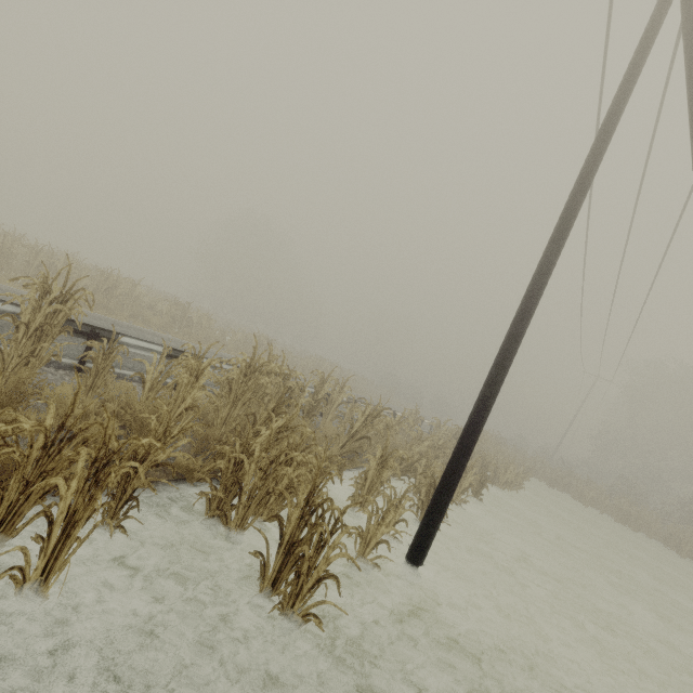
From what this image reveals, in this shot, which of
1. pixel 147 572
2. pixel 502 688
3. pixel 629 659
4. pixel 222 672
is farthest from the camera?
pixel 629 659

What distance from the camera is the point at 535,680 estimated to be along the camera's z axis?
4.79 meters

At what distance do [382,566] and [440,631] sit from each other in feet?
4.11

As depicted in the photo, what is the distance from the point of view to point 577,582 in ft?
32.4

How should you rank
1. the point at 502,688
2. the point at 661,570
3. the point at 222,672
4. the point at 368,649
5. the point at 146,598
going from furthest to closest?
the point at 661,570 > the point at 502,688 > the point at 368,649 > the point at 146,598 > the point at 222,672

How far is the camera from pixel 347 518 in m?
7.11

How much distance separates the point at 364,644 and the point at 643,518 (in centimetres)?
2704

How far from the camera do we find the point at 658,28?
18.9ft

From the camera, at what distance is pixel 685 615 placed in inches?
442

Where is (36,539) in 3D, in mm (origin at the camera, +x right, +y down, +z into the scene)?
(-2572, 1603, 2873)

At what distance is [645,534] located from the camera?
23.0 meters

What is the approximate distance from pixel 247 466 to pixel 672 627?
13148mm

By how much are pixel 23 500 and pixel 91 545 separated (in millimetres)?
1014

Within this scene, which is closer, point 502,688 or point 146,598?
point 146,598

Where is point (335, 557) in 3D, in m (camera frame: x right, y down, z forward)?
(-0.11, 2.10, 3.45)

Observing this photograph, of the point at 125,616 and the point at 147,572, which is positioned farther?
the point at 147,572

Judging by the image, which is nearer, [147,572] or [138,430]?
[147,572]

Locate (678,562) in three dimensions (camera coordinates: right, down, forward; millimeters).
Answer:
(18558, 12079, 19375)

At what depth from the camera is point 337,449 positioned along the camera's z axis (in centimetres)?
820
